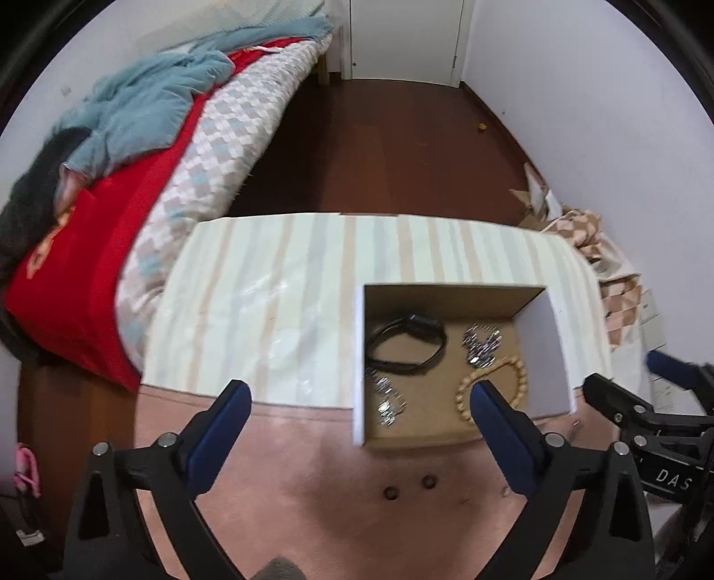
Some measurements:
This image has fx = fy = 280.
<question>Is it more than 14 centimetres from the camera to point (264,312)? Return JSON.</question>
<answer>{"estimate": true}</answer>
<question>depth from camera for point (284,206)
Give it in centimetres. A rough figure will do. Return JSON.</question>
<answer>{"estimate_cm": 93}</answer>
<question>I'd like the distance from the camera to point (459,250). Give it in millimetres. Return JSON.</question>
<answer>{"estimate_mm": 308}</answer>
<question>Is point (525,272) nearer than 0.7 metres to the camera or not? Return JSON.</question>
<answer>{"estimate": true}</answer>
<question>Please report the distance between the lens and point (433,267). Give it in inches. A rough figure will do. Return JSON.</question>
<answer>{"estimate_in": 12}</answer>
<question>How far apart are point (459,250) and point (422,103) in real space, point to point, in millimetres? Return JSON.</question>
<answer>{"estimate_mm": 1641}</answer>
